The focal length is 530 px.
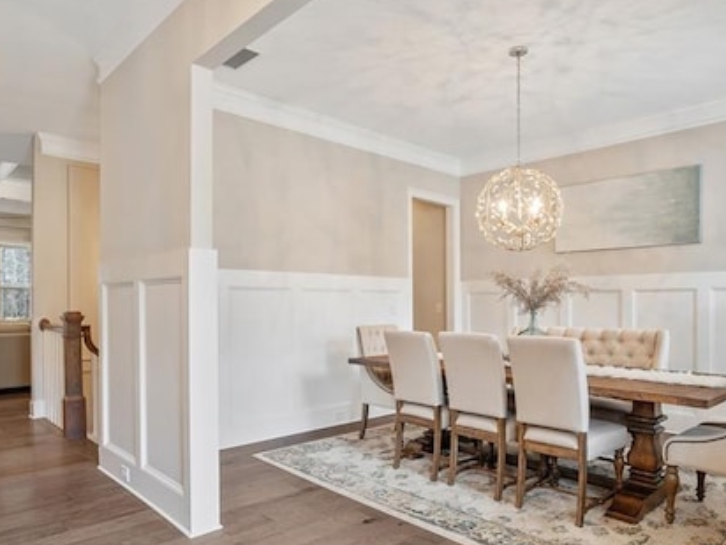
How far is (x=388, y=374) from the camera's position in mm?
4049

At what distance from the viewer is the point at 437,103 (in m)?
4.35

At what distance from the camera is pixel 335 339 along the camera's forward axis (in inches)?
190

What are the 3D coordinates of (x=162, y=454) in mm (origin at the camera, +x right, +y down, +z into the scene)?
(-1033, 944, 2685)

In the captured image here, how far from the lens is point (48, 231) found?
5.22 meters

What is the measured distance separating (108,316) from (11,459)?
136cm

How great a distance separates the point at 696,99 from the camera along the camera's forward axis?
168 inches

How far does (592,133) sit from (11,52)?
4628 millimetres

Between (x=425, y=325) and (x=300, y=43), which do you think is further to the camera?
(x=425, y=325)

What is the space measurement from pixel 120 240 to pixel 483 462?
2.73m

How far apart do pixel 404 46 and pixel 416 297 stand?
3777mm

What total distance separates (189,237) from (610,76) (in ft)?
10.3

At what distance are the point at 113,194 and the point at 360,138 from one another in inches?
97.7

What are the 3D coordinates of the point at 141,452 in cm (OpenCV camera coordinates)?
(-122, 100, 288)

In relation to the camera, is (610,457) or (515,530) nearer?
(515,530)

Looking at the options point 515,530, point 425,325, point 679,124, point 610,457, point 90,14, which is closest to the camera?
point 515,530

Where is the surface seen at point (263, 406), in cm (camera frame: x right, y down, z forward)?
(-81, 110, 426)

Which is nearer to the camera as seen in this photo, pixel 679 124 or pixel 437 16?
pixel 437 16

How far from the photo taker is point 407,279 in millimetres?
5481

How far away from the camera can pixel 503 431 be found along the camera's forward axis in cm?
288

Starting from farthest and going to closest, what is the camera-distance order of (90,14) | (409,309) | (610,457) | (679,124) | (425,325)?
(425,325) > (409,309) > (679,124) > (610,457) > (90,14)

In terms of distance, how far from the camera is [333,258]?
192 inches

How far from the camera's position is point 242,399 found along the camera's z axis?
4.13m
